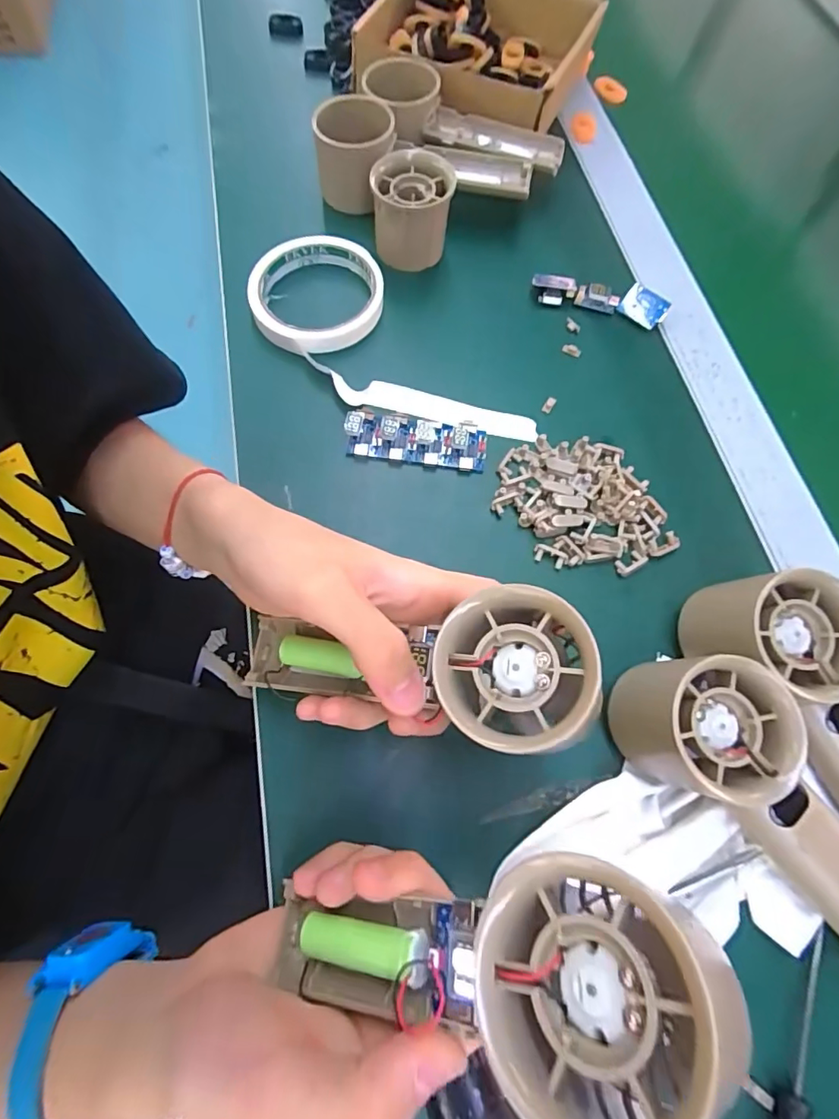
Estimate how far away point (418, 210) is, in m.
0.347
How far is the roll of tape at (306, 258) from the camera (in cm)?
35.8
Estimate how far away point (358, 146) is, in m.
0.361
